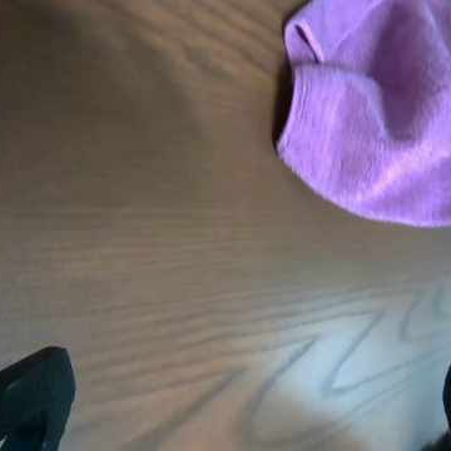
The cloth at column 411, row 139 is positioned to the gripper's right.
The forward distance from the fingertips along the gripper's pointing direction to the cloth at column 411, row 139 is 22.9 cm.
